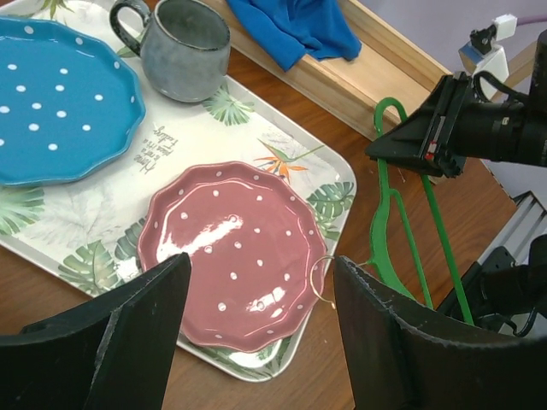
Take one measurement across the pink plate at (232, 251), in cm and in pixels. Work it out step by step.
True span ≈ 19.4 cm
Edge pixels: (186, 170), (286, 336)
Span in the image = √((286 - 186)² + (336 - 170)²) = 194 px
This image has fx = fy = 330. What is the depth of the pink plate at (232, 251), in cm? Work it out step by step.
Distance = focal length · true span / span in the image = 330 · 19.4 / 194 = 33.0 cm
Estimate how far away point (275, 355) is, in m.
0.329
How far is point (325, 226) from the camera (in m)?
0.424
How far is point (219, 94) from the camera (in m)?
0.437
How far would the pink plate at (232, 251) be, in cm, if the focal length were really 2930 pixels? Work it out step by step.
Distance = focal length · true span / span in the image = 2930 · 19.4 / 194 = 293.0 cm
